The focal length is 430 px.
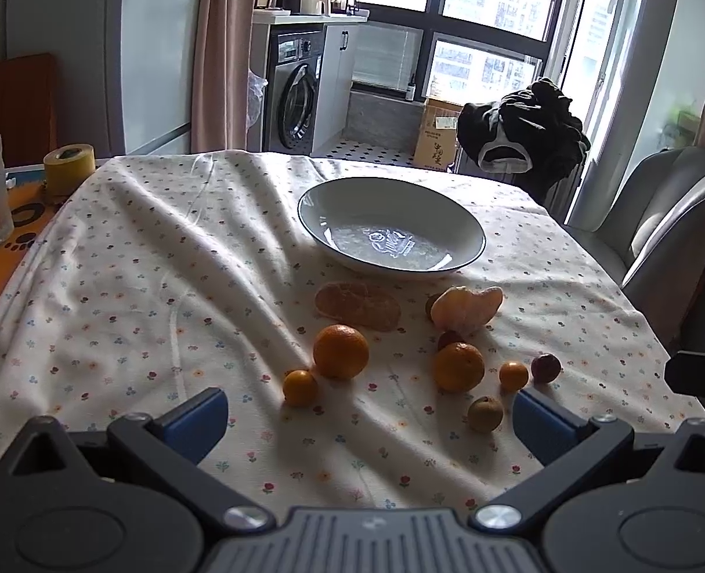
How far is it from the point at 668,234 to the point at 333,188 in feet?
2.841

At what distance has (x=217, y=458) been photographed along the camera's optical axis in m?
0.257

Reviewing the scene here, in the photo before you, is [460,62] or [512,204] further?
[460,62]

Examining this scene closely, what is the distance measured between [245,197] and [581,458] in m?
0.526

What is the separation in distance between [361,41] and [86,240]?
9.371 feet

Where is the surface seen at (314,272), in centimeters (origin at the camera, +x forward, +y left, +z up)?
(42.3, 3.8, 1.3)

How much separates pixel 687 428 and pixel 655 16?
1504 millimetres

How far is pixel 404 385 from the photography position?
0.330 meters

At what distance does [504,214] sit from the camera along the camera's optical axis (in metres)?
0.596

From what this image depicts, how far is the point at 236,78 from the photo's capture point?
129.2cm

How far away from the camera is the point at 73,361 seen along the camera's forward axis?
292 mm

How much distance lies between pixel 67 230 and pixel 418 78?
2786mm

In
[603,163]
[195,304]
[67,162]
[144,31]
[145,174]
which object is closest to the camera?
[195,304]

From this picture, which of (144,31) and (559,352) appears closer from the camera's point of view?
(559,352)

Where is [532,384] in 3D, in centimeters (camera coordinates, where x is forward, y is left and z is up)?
(34.6, -15.6, -8.5)

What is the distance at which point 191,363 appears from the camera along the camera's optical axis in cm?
31.6

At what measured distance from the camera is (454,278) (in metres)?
0.454

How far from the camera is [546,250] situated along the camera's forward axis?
535 mm

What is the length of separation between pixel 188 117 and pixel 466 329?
1209 millimetres

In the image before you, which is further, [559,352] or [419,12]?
[419,12]

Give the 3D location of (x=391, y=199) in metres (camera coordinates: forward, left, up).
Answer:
(0.533, -0.049, 0.109)

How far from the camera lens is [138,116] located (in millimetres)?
989

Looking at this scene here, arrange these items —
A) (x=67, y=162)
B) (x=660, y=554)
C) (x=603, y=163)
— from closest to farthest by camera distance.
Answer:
(x=660, y=554), (x=67, y=162), (x=603, y=163)
